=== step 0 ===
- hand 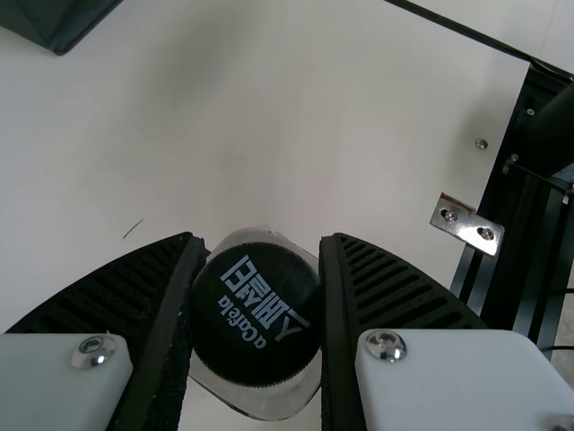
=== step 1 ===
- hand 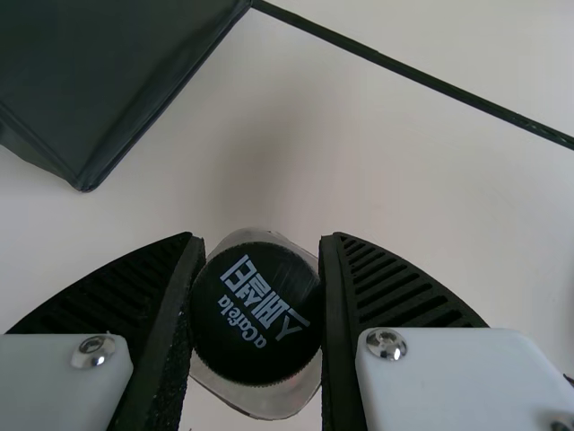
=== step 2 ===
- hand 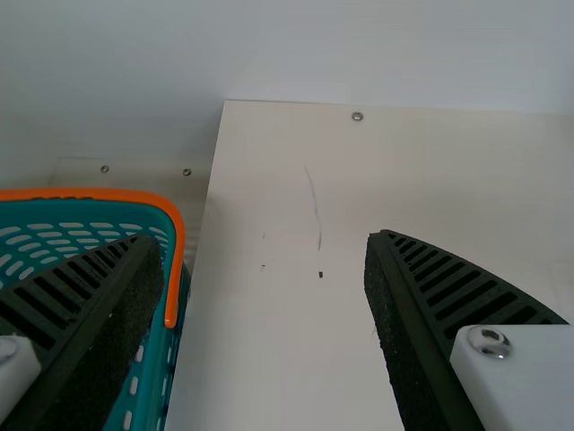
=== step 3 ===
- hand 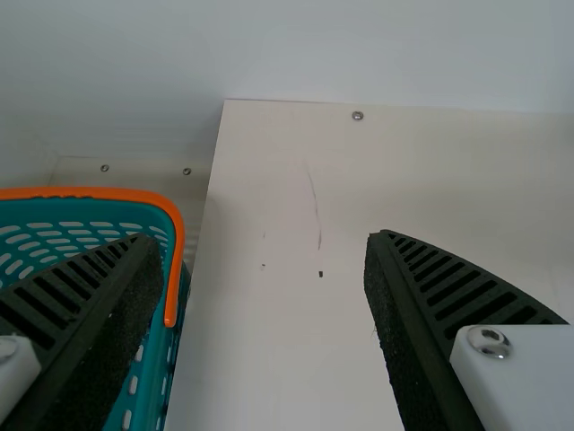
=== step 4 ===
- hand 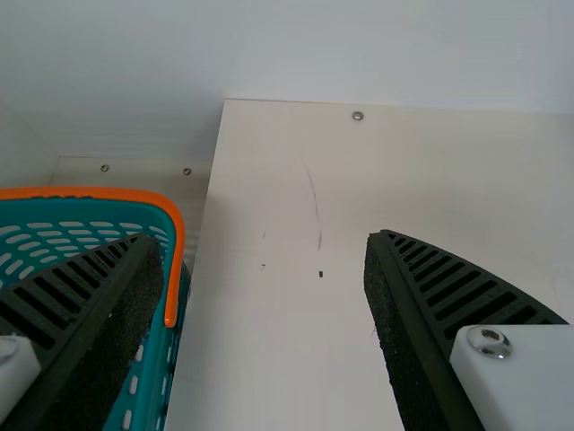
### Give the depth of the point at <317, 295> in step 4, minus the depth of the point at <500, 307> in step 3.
261 mm

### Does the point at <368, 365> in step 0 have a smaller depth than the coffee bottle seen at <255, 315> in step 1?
yes

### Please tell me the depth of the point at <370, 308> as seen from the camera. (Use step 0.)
85 mm

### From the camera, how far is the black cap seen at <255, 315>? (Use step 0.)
96 mm

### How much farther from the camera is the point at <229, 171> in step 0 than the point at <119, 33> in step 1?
82 mm

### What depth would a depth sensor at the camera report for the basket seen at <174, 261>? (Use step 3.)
287 mm

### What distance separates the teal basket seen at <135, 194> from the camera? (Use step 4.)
339 mm

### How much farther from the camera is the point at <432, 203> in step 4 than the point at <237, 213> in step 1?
71 mm

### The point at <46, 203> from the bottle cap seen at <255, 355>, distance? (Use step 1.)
293 mm

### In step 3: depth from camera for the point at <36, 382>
63 mm

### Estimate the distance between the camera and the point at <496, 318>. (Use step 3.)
74 mm

